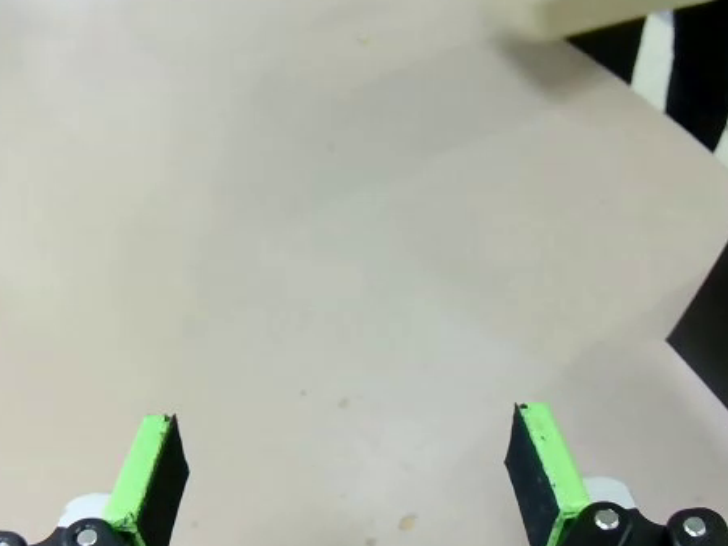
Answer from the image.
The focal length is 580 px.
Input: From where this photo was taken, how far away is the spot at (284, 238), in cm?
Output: Approximately 40.4 cm.
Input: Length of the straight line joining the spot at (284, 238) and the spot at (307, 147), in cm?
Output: My estimate is 8.0 cm.
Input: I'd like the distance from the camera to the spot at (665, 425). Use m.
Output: Around 0.297 m.
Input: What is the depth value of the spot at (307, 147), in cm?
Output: Looks like 43.8 cm.
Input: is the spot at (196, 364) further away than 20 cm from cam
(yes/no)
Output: Yes
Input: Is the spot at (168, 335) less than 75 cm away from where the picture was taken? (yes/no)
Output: Yes
